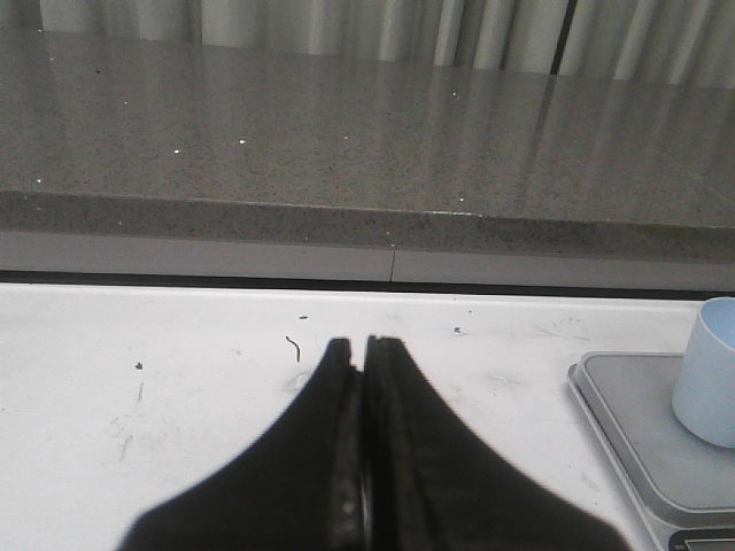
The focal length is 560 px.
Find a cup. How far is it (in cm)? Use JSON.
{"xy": [703, 401], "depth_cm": 37.8}
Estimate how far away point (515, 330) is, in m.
0.542
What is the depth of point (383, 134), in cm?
70.4
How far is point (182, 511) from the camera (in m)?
0.060
